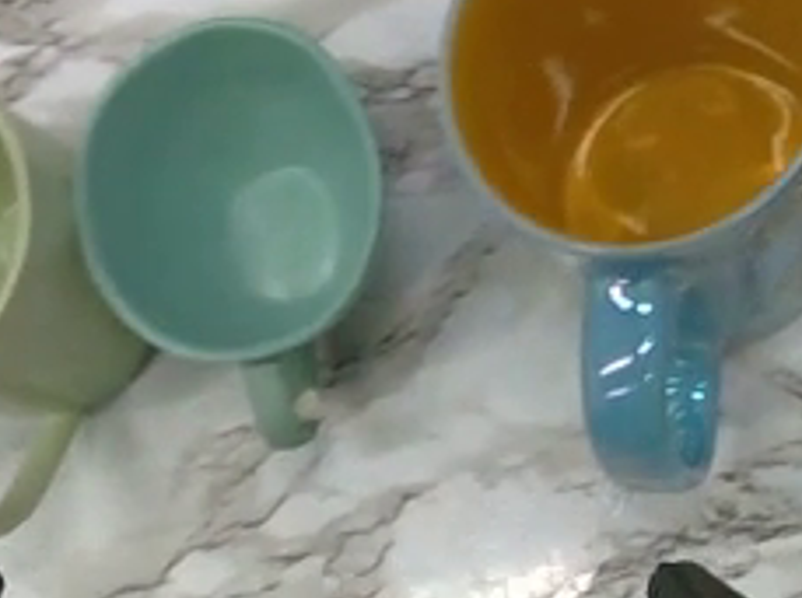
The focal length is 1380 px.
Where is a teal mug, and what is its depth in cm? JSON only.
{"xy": [232, 173], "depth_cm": 42.1}
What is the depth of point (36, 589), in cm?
44.5
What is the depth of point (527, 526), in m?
0.39
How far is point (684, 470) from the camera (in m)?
0.31
